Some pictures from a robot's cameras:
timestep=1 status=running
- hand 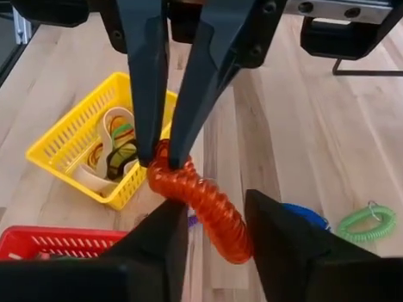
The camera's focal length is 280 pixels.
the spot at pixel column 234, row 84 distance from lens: 43.2 centimetres
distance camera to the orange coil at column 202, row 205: 9.1 centimetres
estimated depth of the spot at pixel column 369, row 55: 47.5 centimetres
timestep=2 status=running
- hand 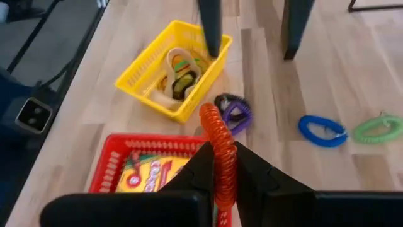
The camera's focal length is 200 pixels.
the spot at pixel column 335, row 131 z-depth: 27.4 centimetres
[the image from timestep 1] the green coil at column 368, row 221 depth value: 30.1 centimetres
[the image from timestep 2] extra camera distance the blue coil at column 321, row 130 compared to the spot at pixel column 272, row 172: 21.0 centimetres
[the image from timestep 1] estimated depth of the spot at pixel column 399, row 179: 33.4 centimetres
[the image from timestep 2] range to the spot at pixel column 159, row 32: 41.8 centimetres
